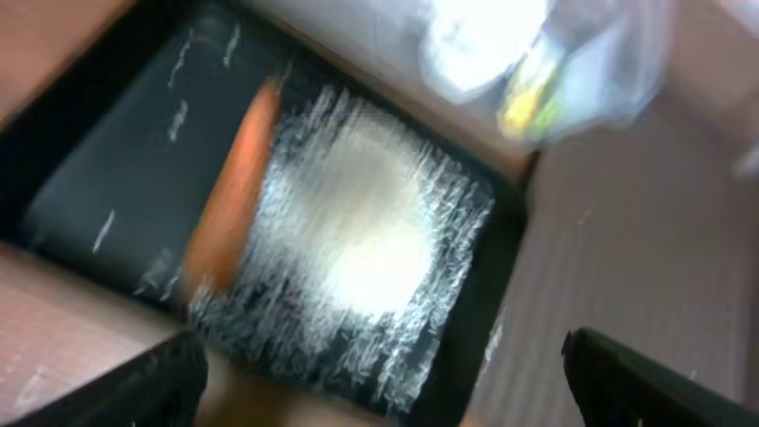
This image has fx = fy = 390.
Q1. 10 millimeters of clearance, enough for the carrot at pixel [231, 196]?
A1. No.

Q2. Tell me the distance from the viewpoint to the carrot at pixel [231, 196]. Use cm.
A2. Estimated at 21.5 centimeters.

